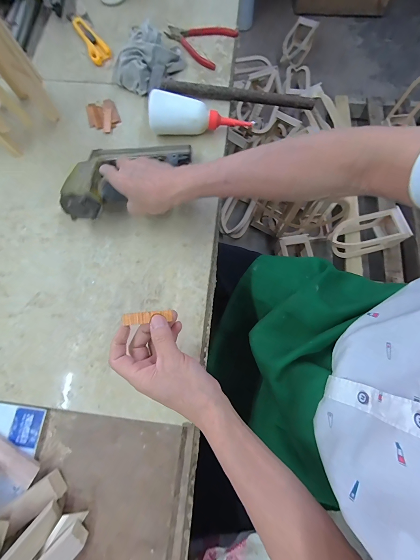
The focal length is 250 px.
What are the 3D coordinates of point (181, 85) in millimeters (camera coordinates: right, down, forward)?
(-54, -369, 474)

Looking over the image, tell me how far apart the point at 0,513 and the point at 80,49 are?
2.663 feet

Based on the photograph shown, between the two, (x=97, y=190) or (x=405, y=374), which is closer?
(x=405, y=374)

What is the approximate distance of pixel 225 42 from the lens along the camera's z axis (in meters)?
0.53

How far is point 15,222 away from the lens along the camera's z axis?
425mm

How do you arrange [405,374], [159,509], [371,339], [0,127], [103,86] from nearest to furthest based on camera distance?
1. [405,374]
2. [371,339]
3. [159,509]
4. [0,127]
5. [103,86]

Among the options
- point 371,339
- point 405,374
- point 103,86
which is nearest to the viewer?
point 405,374

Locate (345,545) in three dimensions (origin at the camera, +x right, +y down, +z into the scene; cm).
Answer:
(13.5, 26.5, 24.8)

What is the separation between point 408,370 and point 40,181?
1.920 ft

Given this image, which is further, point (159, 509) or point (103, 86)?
point (103, 86)

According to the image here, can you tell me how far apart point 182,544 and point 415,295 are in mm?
423

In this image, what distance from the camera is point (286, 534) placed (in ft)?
0.75

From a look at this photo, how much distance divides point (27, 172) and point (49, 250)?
0.16 metres

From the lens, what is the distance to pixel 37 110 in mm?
446

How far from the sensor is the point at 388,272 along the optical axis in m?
1.00

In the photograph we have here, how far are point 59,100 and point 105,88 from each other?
0.09 m

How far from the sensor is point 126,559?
0.30 meters

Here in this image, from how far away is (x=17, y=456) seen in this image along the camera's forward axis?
0.33 meters

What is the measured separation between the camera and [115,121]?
1.575 ft

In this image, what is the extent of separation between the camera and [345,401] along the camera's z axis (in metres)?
0.27

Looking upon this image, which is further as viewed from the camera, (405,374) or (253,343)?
(253,343)

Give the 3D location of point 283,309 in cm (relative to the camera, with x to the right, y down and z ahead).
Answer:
(13.2, 5.2, 44.7)

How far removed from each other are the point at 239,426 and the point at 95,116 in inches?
22.88
